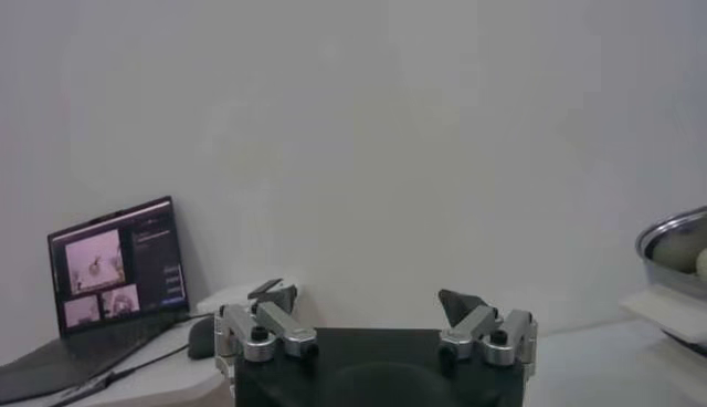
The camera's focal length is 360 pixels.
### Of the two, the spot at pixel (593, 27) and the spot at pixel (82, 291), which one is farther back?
The spot at pixel (82, 291)

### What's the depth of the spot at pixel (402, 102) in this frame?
Approximately 0.68 m

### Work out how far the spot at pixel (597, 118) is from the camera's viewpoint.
Approximately 0.62 m

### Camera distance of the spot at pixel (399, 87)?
Approximately 0.68 m

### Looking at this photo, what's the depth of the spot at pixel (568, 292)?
Approximately 0.66 m

